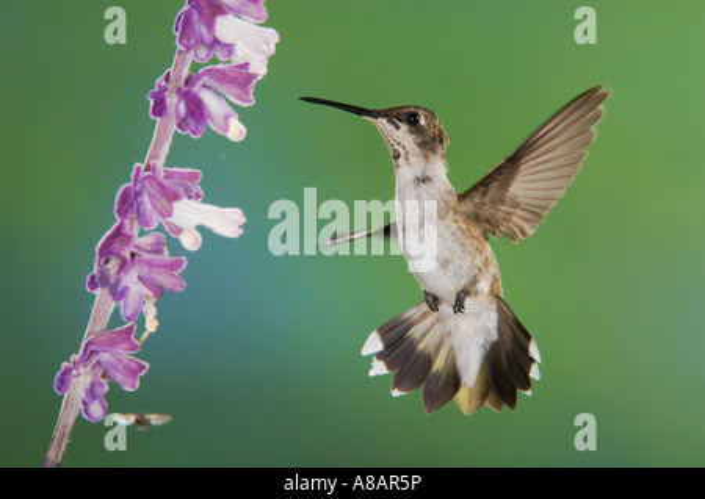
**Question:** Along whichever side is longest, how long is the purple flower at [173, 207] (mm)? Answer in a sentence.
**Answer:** Along its longest axis, the purple flower at [173, 207] measures 25 mm.

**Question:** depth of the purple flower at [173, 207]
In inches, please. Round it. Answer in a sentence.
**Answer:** Measured from the camera, the purple flower at [173, 207] is 10 in away.

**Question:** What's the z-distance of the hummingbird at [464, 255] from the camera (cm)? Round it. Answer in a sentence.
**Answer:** From the lens, the hummingbird at [464, 255] is about 33 cm away.

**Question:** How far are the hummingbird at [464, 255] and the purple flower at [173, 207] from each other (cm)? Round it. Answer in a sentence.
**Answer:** The purple flower at [173, 207] lies at a distance from the hummingbird at [464, 255] of about 11 cm.

